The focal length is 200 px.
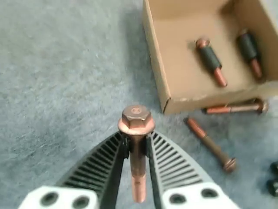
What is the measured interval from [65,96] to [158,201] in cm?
22.4

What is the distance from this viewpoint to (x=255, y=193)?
0.718 ft

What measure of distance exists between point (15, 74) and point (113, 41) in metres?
0.149

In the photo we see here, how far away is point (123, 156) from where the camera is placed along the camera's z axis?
123mm

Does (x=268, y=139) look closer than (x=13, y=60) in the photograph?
Yes

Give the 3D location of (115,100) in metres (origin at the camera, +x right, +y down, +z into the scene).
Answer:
(-0.033, -0.006, 0.265)

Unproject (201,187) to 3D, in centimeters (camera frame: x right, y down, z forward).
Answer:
(2.5, 3.3, 7.8)

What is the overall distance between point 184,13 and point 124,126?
25.4 centimetres

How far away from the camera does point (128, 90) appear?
0.270 m

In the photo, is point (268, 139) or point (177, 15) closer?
point (268, 139)

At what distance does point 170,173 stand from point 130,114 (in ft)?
0.143

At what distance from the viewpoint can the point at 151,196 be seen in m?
0.219

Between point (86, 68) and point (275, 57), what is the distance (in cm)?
24.9

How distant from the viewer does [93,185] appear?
0.277ft

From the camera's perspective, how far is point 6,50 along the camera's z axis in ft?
0.985

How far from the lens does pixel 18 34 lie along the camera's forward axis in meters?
0.311

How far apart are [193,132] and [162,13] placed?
0.604 feet

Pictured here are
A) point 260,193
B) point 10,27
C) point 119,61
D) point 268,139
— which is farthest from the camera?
point 10,27

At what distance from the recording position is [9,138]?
24.8 cm

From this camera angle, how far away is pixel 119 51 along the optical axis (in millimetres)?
296

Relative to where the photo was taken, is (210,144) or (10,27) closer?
(210,144)

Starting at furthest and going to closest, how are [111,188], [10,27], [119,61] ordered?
[10,27], [119,61], [111,188]

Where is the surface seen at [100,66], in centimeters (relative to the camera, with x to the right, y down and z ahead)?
(-5.6, -5.5, 28.6)
